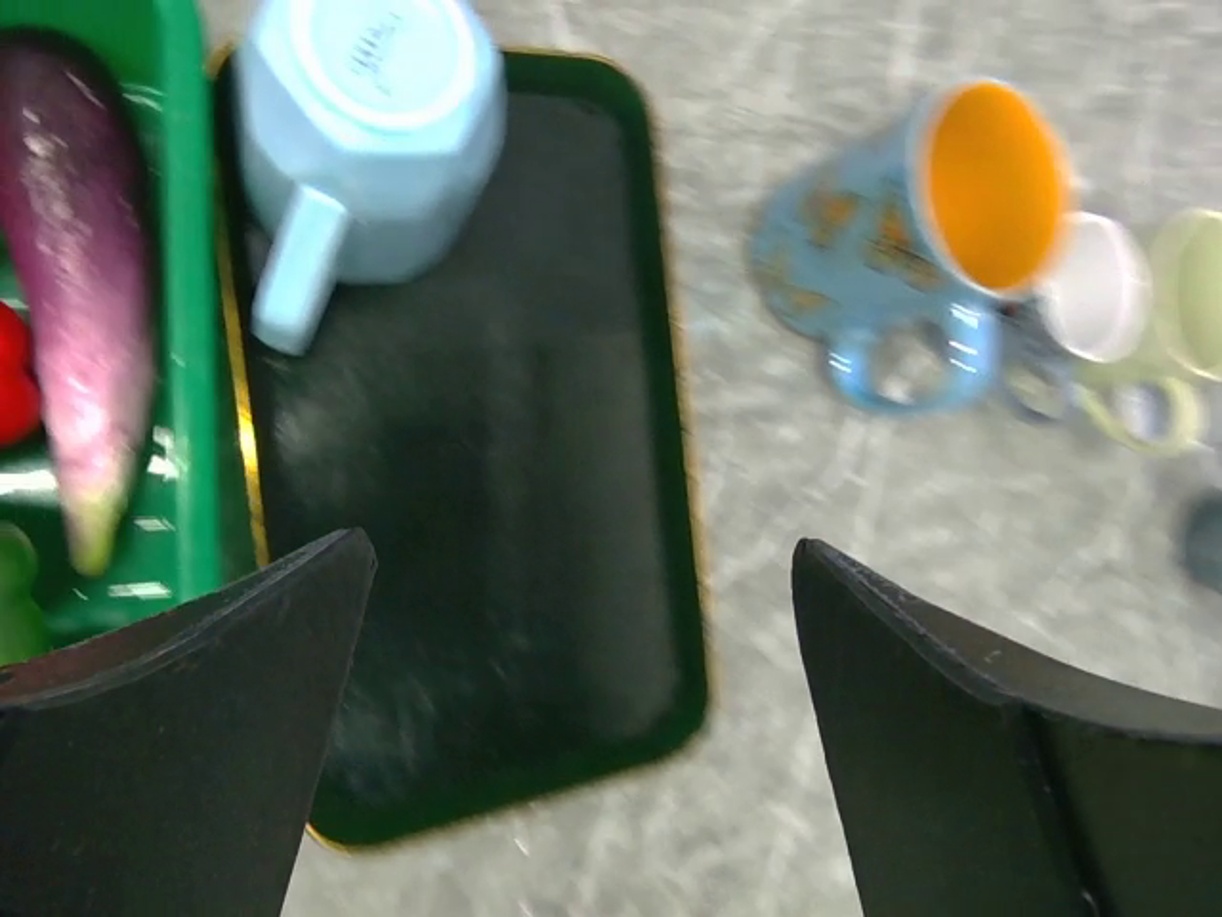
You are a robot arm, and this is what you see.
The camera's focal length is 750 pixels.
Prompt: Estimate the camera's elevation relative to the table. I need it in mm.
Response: 322 mm

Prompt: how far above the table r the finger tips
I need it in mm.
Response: 182 mm

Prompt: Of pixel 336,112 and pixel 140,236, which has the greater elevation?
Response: pixel 336,112

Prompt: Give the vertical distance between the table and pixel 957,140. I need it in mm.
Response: 93 mm

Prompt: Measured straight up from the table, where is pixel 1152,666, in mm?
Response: 0 mm

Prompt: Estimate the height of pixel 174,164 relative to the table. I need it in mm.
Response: 62 mm

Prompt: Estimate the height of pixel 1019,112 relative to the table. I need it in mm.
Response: 112 mm

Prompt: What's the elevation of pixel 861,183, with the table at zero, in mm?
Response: 86 mm

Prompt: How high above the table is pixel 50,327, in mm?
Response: 37 mm

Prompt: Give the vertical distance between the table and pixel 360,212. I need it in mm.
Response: 86 mm

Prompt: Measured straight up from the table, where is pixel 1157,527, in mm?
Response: 0 mm

